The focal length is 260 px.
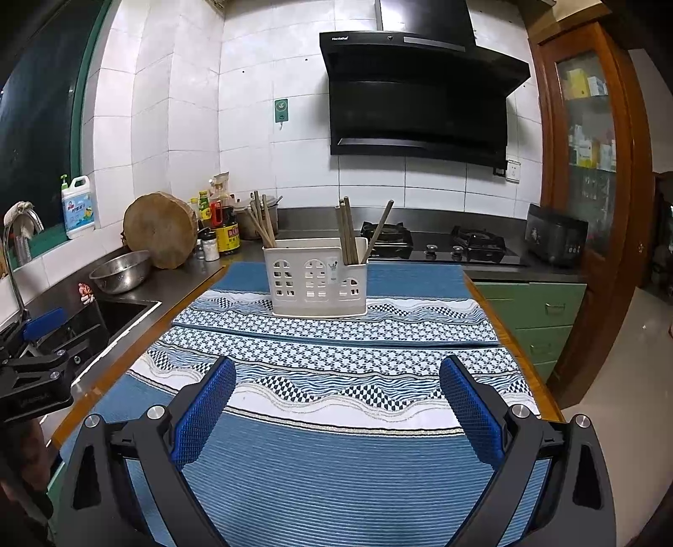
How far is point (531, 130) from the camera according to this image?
3.069ft

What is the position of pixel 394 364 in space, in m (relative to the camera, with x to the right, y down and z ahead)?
(0.093, 0.122, 0.384)

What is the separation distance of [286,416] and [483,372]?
300 millimetres

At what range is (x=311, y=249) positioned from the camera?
0.449 metres

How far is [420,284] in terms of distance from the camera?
2.019 feet

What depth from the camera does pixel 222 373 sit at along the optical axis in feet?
0.321

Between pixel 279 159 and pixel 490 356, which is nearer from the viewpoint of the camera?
pixel 490 356

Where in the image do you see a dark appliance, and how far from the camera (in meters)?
[555,240], 0.779 meters

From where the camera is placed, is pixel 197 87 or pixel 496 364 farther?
pixel 197 87

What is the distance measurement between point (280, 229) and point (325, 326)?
3.131ft

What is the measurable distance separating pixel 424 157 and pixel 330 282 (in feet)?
3.120

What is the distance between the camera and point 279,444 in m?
0.260

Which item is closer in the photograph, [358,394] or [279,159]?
[358,394]

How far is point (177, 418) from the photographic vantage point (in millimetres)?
65

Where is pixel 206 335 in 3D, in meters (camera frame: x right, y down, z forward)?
(-0.251, 0.096, 0.456)

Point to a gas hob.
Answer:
(438,246)

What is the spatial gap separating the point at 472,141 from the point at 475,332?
40.66 inches

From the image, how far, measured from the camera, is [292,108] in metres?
1.070

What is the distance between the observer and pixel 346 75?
893 mm
